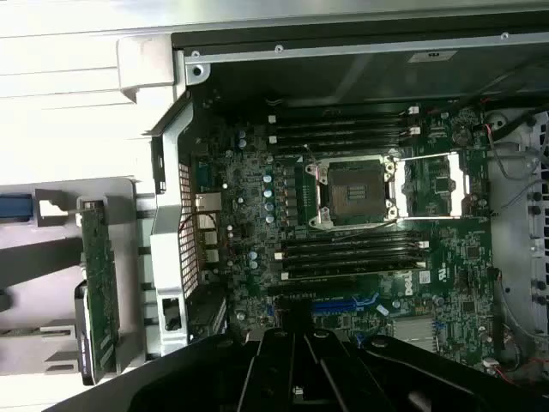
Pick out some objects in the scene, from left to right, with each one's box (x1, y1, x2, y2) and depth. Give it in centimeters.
- green computer motherboard: [191, 103, 494, 369]; 35.2 cm
- blue plastic part: [312, 293, 379, 314]; 35.3 cm

